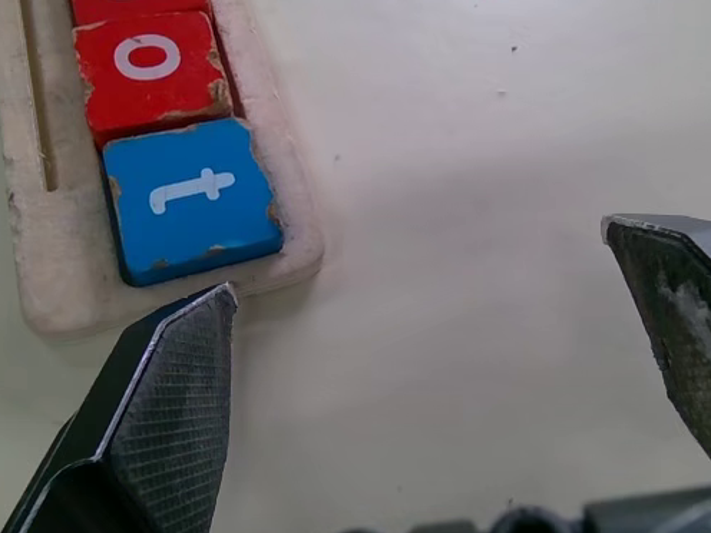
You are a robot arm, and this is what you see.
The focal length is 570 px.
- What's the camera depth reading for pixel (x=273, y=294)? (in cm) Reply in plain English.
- Maybe 12.4 centimeters.
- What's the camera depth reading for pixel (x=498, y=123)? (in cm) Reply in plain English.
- Maybe 15.0 centimeters.
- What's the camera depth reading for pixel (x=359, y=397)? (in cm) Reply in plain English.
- Maybe 11.7 centimeters.
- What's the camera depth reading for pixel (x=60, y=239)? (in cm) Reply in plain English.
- Maybe 11.4 centimeters.
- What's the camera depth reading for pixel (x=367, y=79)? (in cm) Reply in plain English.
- Maybe 14.9 centimeters.
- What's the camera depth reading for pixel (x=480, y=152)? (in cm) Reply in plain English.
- Maybe 14.5 centimeters.
